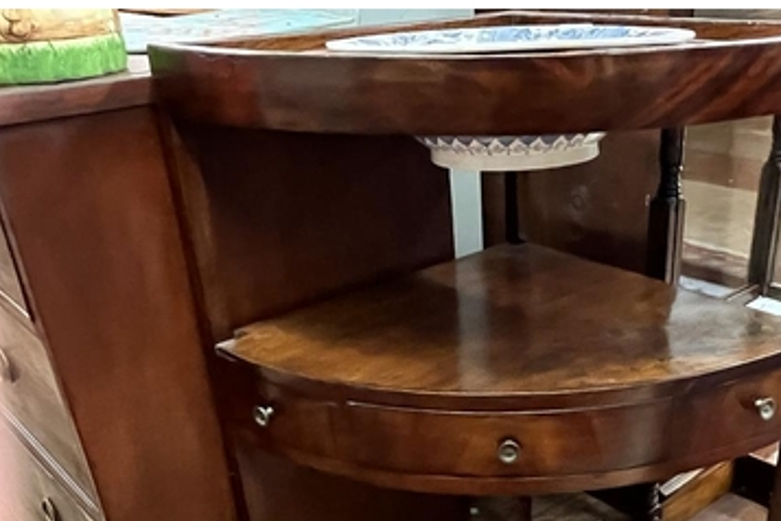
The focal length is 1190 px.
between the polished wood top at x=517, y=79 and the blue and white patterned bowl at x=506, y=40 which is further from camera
The blue and white patterned bowl.
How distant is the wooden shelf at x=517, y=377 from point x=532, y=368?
2.3 cm.
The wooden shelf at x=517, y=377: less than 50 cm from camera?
No.
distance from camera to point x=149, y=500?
125.2 cm.
